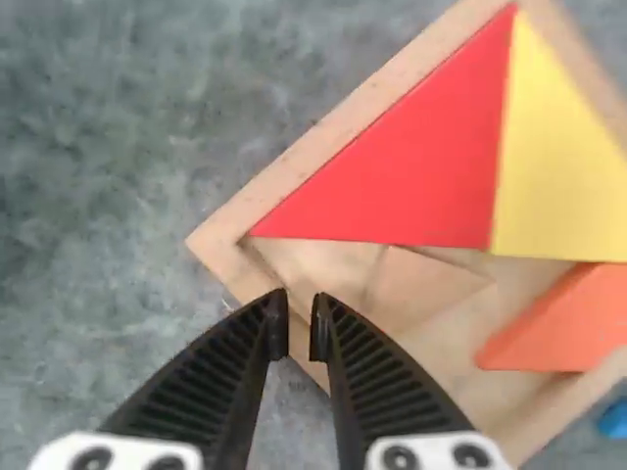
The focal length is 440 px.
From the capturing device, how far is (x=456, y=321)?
0.139 m

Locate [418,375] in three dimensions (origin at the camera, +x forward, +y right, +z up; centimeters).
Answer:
(9.2, 2.3, -3.0)

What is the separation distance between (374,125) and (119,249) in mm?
80

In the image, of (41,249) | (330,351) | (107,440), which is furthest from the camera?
(41,249)

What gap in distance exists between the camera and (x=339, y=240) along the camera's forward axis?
0.127m

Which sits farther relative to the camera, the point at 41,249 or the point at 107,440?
the point at 41,249

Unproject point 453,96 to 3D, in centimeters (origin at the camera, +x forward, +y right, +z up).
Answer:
(12.3, 4.0, 3.7)

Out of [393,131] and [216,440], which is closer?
[216,440]

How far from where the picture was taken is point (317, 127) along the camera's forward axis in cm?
12.3

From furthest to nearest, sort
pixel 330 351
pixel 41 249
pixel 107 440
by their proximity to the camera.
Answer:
pixel 41 249
pixel 330 351
pixel 107 440

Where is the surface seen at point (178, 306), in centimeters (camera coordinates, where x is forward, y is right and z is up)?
(13.2, -3.8, -2.3)

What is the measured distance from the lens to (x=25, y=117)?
12.1cm

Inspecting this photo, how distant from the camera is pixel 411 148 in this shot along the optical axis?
0.406ft

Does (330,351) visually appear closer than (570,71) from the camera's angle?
Yes

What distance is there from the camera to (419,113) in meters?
0.123

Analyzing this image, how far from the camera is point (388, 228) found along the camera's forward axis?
126mm

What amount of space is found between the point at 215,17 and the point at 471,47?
0.233 ft

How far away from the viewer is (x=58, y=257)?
0.414ft

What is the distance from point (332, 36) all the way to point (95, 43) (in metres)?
0.065

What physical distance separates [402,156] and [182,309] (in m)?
0.078

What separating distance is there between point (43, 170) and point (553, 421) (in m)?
0.169

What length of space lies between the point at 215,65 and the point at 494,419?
13.8 centimetres

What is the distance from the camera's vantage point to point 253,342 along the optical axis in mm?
104
